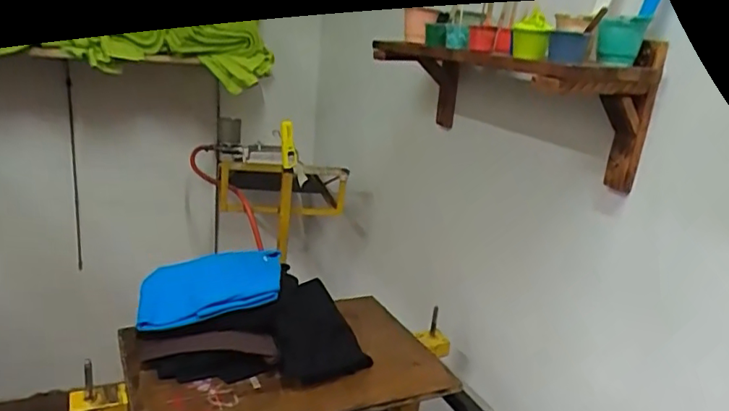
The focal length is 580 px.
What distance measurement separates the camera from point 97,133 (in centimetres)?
181.2

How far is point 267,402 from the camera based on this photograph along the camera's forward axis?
1076 millimetres

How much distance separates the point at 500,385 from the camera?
1.479 metres

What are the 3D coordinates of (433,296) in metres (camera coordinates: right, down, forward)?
(0.168, 0.221, 1.402)

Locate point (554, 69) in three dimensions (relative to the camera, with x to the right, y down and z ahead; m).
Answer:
(0.279, -0.201, 0.847)

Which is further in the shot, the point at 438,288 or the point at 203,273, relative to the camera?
the point at 438,288

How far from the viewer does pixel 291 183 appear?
1879 millimetres

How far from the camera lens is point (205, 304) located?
1081mm

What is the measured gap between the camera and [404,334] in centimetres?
128.8

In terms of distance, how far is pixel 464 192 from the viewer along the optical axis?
1.399 meters

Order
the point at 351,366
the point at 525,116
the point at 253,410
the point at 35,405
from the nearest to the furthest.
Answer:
the point at 253,410 → the point at 351,366 → the point at 525,116 → the point at 35,405

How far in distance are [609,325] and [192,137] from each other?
68.40 inches

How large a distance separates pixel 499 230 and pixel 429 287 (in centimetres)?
22.0

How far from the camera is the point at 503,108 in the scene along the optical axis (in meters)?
1.357

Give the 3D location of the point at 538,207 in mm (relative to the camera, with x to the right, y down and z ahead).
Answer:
(379, 4, 1255)

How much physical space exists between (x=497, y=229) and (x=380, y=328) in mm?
362

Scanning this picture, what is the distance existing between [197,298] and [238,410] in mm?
218

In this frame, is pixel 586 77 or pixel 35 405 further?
pixel 35 405

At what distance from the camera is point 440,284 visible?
4.561 ft

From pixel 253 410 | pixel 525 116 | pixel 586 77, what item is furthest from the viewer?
pixel 525 116

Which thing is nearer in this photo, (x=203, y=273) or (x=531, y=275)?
(x=203, y=273)

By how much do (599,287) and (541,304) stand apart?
177mm

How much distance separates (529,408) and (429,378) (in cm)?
45.5
